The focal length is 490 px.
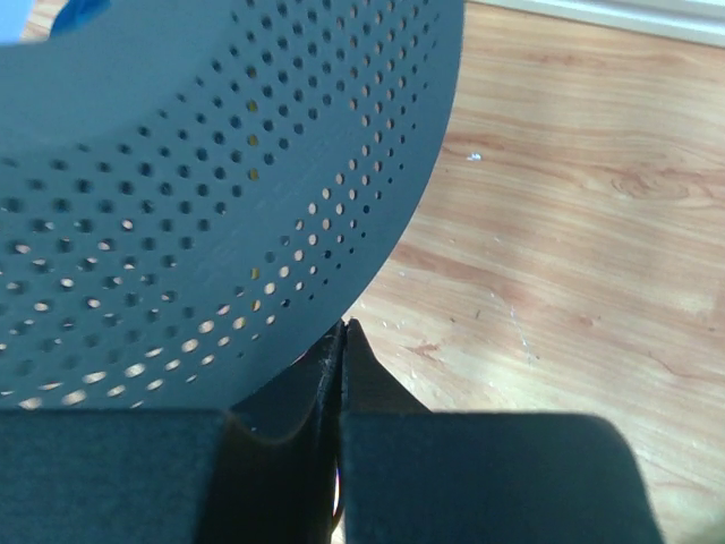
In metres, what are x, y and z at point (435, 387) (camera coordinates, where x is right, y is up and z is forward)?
(0.053, -0.083, 0.352)

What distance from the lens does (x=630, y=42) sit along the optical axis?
1.130 feet

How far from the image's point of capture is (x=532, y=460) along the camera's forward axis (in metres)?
0.032

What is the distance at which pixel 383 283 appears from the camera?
37.8 centimetres

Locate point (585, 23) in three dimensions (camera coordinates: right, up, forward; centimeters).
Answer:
(16.5, 18.5, 35.7)

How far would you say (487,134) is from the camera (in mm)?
369

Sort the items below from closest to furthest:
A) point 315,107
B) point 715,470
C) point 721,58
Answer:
1. point 315,107
2. point 715,470
3. point 721,58

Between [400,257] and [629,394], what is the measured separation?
18.1 cm

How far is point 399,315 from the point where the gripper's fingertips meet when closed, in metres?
0.224

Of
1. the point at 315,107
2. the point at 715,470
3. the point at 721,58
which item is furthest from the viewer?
the point at 721,58

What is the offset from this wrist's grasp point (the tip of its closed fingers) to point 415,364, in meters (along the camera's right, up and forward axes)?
(0.045, -0.049, 0.210)

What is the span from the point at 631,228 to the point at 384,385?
296 millimetres

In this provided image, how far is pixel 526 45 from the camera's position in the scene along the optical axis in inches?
14.58

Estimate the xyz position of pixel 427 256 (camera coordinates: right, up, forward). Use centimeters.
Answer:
(5.0, 1.2, 37.0)

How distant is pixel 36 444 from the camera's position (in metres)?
0.032

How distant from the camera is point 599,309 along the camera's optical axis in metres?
0.324

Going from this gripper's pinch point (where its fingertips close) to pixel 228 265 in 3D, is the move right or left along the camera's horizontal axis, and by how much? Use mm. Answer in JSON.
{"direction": "left", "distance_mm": 25}

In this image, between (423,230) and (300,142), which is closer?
(300,142)

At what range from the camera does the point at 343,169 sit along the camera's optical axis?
125 mm

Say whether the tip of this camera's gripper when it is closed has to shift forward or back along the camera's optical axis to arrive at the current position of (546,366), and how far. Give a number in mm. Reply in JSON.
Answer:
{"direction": "forward", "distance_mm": 180}

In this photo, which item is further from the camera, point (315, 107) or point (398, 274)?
point (398, 274)

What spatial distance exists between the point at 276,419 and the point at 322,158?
68 millimetres

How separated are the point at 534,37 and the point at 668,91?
0.104 m

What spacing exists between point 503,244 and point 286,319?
0.258m

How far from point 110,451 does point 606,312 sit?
34.1cm

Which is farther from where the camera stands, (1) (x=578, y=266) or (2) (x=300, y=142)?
(1) (x=578, y=266)

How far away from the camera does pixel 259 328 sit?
122 millimetres
